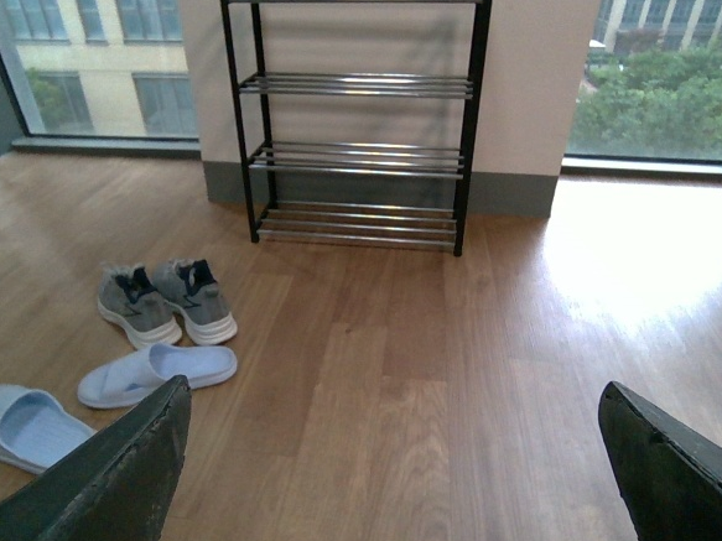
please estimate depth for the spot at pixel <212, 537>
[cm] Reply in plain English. The z-distance from the camera to the spot at pixel <212, 537> is 60.2 cm.
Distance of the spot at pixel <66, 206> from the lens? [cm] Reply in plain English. From where the picture was taken, the spot at pixel <66, 206> is about 146.0 cm away.
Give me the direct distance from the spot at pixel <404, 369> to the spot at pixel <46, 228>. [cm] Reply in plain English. Straight-line distance, the spot at pixel <404, 369> to the spot at pixel <46, 228>: 108.6 cm.
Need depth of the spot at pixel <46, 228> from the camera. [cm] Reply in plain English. The camera sees the spot at pixel <46, 228> at a depth of 132.9 cm.
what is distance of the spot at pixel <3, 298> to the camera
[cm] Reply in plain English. Measured from the camera, the spot at pixel <3, 298> is 104.4 cm away.
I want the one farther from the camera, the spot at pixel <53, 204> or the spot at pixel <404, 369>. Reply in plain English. Comparing the spot at pixel <404, 369> and the spot at pixel <53, 204>, the more distant object is the spot at pixel <53, 204>.
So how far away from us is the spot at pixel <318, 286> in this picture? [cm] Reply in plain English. From the viewpoint of this photo, the spot at pixel <318, 286> is 108.1 cm away.
